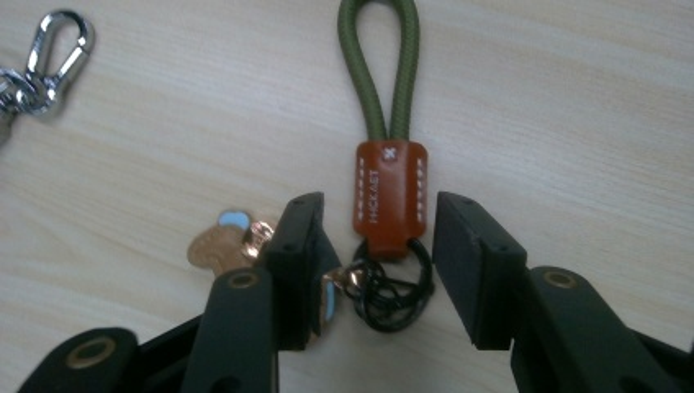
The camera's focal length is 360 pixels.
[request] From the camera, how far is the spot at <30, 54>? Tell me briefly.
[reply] Looks like 5.9 inches.
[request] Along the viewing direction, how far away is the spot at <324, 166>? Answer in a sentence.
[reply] It's 5.4 inches away.
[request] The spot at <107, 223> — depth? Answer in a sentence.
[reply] That's 5.6 inches.
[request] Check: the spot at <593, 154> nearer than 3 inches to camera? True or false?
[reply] False
